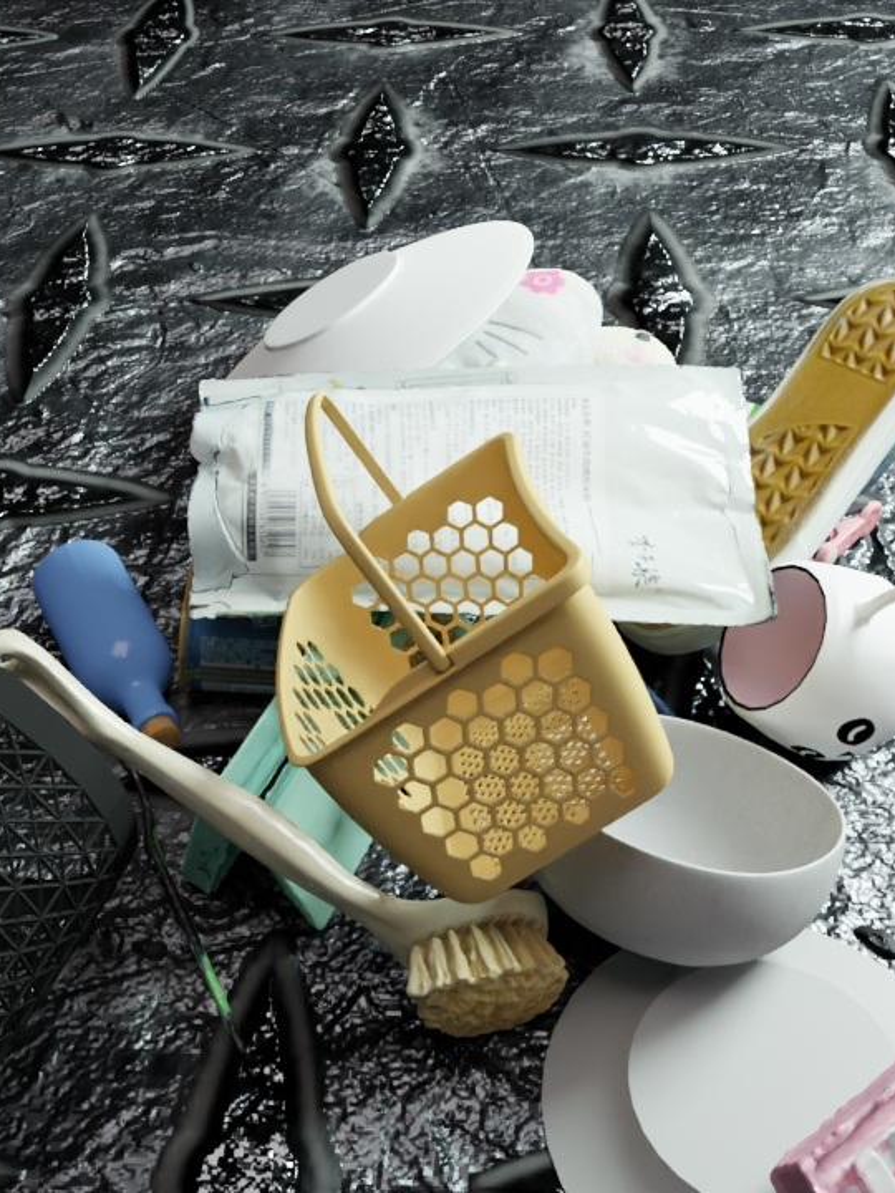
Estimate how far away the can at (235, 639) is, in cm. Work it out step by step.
Edges: (188, 571), (188, 692)
Real size parallel to the image plane ~ 6.1 cm
Size in pixels = 692 - 571 = 121 px
Focal length ~ 1520 px
Depth = focal length * real size / size in pixels = 1520 * 6.1 / 121 = 76.6 cm
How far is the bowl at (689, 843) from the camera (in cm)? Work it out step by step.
Edges: (778, 754), (621, 949)
Real size parallel to the image plane ~ 10.5 cm
Size in pixels = sqrt((778 - 621)**2 + (949 - 754)**2) = 250 px
Depth = focal length * real size / size in pixels = 1520 * 10.5 / 250 = 63.8 cm
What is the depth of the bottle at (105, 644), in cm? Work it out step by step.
Edges: (60, 544), (170, 747)
Real size parallel to the image plane ~ 11.4 cm
Size in pixels = sqrt((170 - 60)**2 + (747 - 544)**2) = 231 px
Depth = focal length * real size / size in pixels = 1520 * 11.4 / 231 = 75.0 cm
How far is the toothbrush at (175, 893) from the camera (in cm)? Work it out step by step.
Edges: (124, 767), (238, 1048)
Real size parallel to the image plane ~ 13.5 cm
Size in pixels = sqrt((238 - 124)**2 + (1048 - 767)**2) = 303 px
Depth = focal length * real size / size in pixels = 1520 * 13.5 / 303 = 67.7 cm
